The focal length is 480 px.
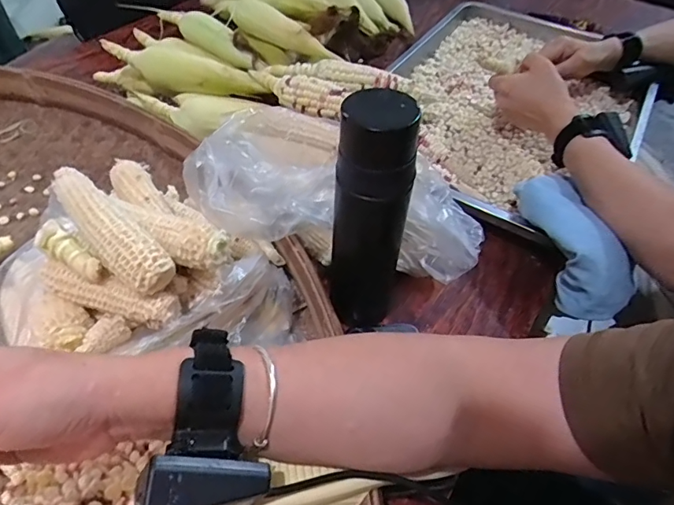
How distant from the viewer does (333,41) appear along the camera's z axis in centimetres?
93.8

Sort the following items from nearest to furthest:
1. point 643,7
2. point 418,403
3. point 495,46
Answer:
point 418,403
point 495,46
point 643,7

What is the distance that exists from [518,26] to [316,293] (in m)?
0.909

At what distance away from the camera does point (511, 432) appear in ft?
1.005

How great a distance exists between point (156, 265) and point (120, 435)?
12.5 cm

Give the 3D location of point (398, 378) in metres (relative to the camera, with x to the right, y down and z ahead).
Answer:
(0.040, 0.082, 0.309)

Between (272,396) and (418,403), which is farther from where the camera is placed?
(418,403)

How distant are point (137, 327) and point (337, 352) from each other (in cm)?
17.3

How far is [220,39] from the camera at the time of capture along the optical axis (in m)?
0.767

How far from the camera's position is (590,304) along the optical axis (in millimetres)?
513

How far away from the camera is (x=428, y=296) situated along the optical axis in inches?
21.23

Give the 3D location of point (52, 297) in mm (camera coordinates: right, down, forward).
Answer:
(-225, 36, 377)

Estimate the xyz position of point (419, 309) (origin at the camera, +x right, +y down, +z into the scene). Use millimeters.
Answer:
(91, 63, 528)

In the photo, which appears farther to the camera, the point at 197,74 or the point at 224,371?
the point at 197,74

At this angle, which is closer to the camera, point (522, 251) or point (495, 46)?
point (522, 251)

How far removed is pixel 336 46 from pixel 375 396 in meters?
0.810

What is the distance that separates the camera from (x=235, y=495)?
267mm

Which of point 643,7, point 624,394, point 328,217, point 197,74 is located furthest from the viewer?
point 643,7

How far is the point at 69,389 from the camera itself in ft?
0.783

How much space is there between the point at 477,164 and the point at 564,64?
23.8 cm

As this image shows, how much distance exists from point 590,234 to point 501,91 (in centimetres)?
29.7

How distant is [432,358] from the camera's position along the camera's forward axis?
1.075 ft

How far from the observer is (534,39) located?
1052mm
